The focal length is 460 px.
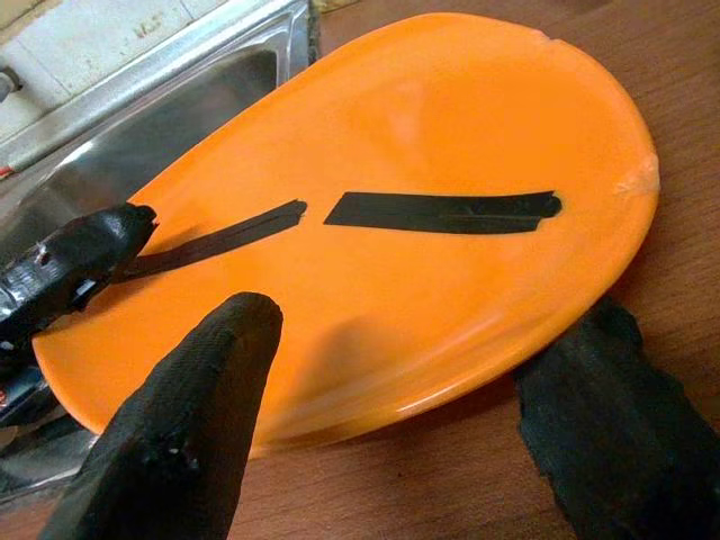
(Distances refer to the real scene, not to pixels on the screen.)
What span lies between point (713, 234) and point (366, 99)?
149 mm

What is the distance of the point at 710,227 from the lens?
11.1 centimetres

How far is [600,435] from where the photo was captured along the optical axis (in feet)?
0.22

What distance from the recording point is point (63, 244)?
18.4cm

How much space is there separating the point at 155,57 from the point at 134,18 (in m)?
0.04

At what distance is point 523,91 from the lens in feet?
0.50

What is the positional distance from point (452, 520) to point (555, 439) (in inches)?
1.35

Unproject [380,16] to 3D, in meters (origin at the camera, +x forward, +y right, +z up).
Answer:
(0.344, 0.016, 0.189)

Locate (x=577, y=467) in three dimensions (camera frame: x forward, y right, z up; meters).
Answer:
(0.073, 0.035, -0.033)

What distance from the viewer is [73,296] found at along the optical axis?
0.616 feet

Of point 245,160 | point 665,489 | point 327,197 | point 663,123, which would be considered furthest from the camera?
point 245,160

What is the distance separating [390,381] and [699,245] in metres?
0.08

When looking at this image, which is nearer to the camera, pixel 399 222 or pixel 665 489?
pixel 665 489

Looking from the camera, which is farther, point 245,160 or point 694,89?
point 245,160

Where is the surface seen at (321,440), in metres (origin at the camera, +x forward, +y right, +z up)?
(0.104, -0.009, -0.041)

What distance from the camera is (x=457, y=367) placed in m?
0.09

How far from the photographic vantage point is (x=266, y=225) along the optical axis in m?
0.19

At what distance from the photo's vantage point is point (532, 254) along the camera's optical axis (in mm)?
111

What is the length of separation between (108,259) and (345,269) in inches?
4.39

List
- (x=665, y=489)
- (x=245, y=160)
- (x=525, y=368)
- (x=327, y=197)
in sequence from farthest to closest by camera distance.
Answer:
1. (x=245, y=160)
2. (x=327, y=197)
3. (x=525, y=368)
4. (x=665, y=489)

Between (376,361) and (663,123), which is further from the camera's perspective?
(663,123)

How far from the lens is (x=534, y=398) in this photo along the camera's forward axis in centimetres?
8.3

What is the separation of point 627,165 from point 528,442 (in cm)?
7.3
